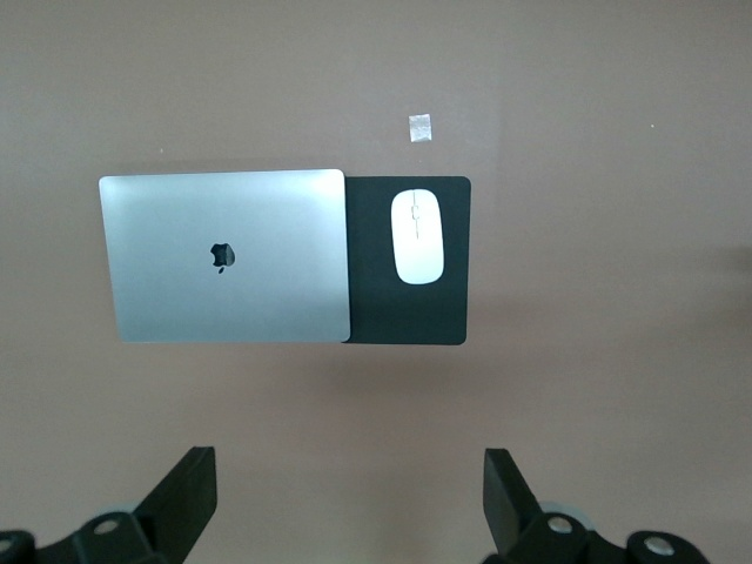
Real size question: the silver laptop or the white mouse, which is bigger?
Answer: The silver laptop
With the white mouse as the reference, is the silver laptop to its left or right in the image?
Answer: Left
